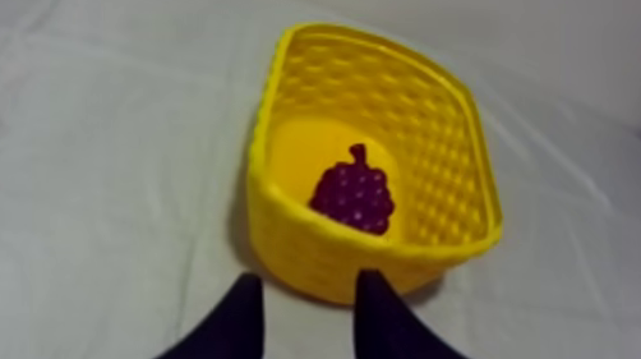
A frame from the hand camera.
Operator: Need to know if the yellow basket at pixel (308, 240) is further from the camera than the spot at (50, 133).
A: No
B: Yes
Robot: A
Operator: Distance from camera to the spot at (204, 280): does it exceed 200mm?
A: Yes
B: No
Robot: A
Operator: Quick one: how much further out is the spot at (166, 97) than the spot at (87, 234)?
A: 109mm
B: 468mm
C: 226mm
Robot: A
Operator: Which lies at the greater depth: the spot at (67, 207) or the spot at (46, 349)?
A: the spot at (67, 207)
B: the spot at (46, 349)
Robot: A
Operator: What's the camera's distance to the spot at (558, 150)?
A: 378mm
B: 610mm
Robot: B
